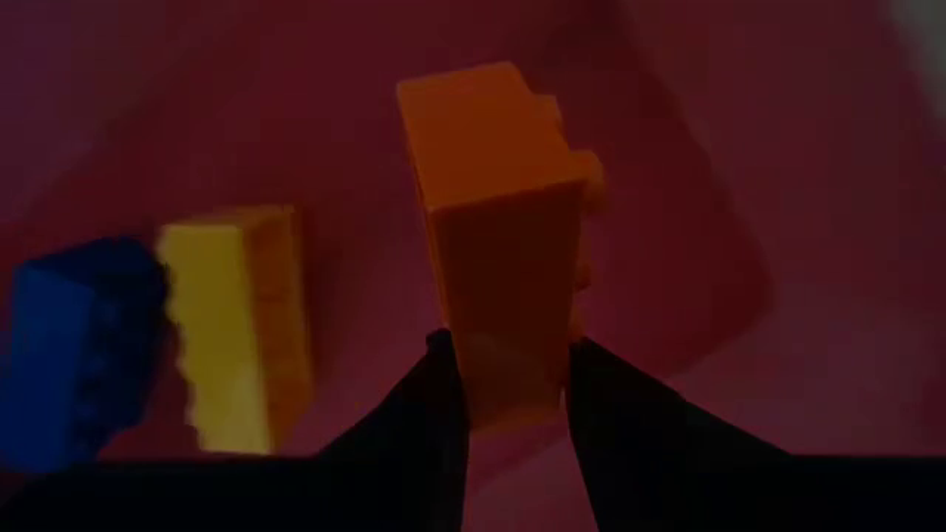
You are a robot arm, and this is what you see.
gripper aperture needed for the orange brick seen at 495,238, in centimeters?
2.0 centimeters.
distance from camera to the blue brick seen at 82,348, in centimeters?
12.3 centimeters.
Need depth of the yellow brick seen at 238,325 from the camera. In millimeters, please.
122 millimeters.
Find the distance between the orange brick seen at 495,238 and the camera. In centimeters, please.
6.1 centimeters.
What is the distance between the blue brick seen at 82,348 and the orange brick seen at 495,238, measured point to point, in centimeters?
12.5 centimeters.
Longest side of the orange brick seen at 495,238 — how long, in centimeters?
6.6 centimeters.
